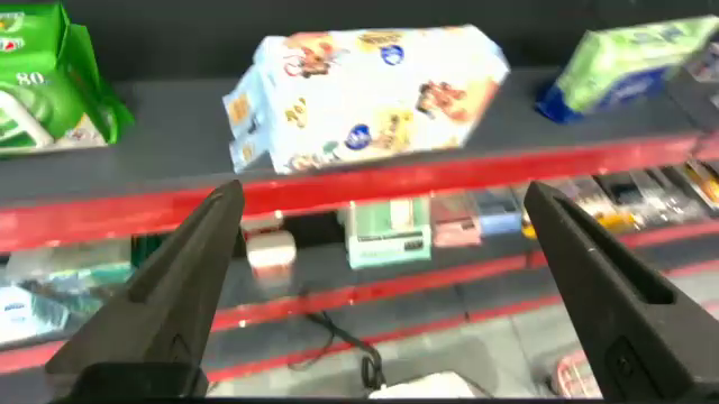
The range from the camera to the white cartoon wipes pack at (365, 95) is 0.287 meters.
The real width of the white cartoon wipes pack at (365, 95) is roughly 0.113 meters.
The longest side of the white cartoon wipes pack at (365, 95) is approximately 0.251 meters.
